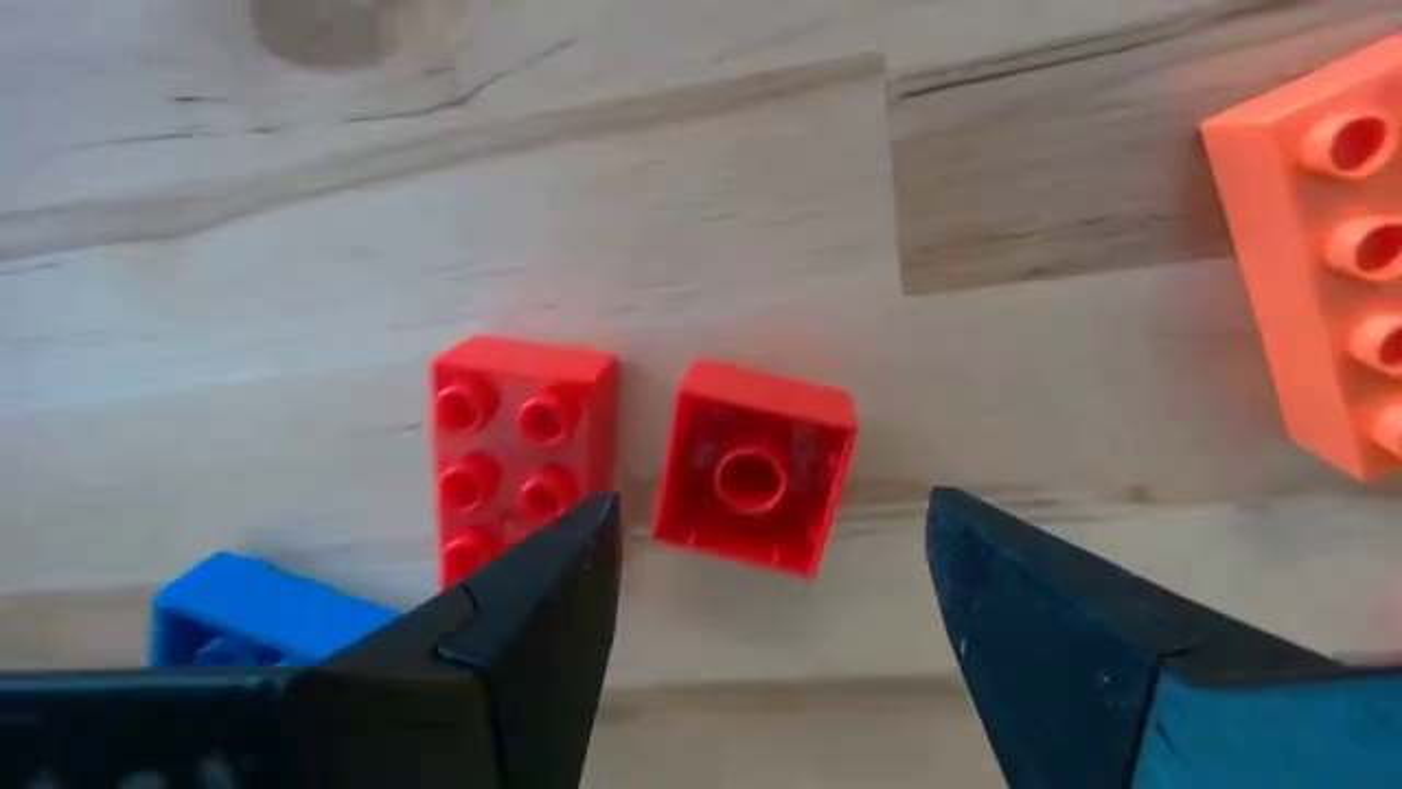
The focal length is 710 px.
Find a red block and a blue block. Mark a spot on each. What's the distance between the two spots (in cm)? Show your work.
Red block: pixel (761, 426), depth ≈ 13.2 cm
Blue block: pixel (242, 614), depth ≈ 15.8 cm
Offset across the image ≈ 12.3 cm
Depth offset = 15.8 - 13.2 = 2.6 cm
Straight-line distance = √(offset across the image² + depth offset²) = √(12.3² + 2.6²) = 12.6 cm
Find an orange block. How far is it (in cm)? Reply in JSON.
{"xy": [1302, 145], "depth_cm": 10.3}
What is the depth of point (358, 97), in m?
0.139
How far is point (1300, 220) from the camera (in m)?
0.107
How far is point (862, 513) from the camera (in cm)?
15.4
